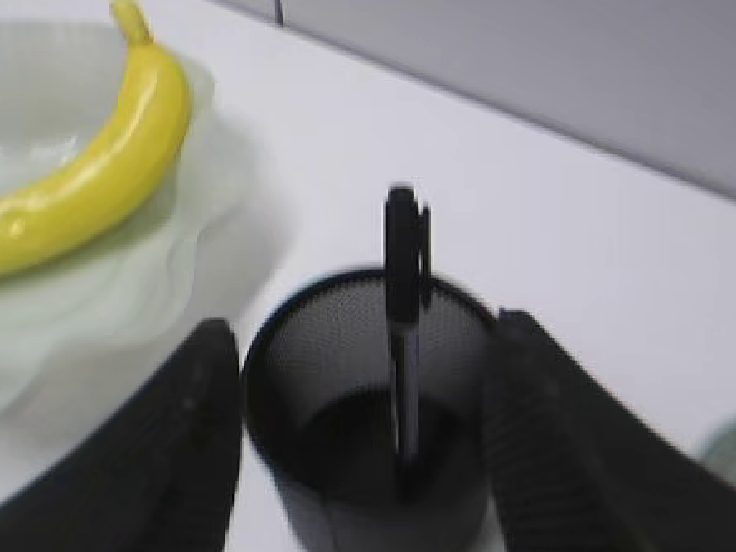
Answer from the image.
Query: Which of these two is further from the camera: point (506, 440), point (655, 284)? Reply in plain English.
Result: Probably point (655, 284).
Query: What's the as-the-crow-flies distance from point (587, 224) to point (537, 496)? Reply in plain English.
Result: About 11.9 in, straight-line.
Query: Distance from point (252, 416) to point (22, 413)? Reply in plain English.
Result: They're about 5.5 in apart.
